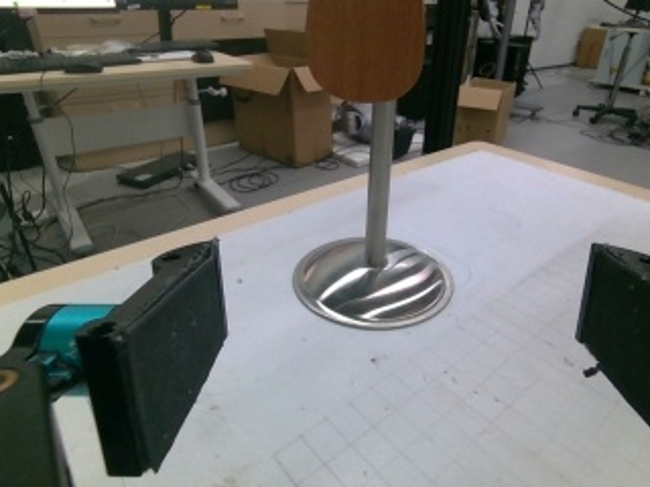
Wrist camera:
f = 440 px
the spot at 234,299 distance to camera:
39 centimeters.
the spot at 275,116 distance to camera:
243 centimeters.
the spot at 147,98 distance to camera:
200 centimeters.
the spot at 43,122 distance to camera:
169 centimeters.
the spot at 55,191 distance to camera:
177 centimeters.
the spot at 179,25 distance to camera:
239 centimeters.
